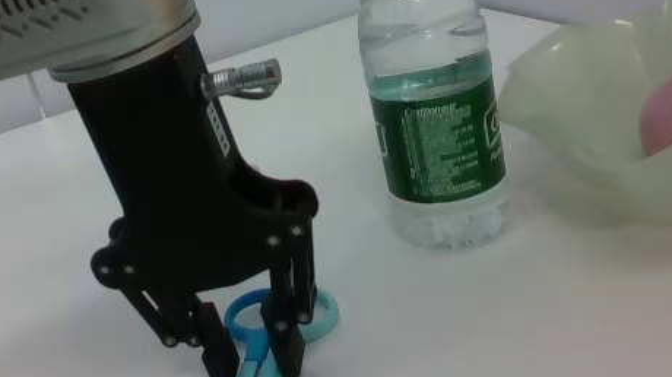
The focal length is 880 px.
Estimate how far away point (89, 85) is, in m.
0.290
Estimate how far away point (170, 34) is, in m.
0.279
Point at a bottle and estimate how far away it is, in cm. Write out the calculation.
Location: (421, 25)
Edges: (365, 72), (488, 52)
Apparent size = √((488 − 365)² + (72 − 52)²) = 125 px
Real size ≈ 5.7 cm
Distance = focal length × real size / apparent size = 880 × 5.7 / 125 = 40.1 cm
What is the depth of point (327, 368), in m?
0.374
